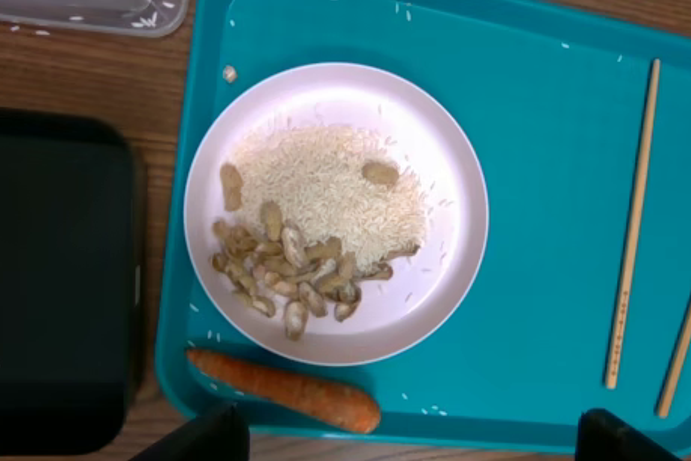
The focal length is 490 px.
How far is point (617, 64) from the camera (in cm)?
34.6
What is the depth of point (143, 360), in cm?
31.1
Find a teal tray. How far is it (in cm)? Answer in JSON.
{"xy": [530, 67], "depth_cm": 33.5}
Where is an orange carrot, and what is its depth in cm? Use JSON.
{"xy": [333, 402], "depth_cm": 30.3}
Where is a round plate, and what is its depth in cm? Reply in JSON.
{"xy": [330, 94], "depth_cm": 30.4}
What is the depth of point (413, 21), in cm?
31.8
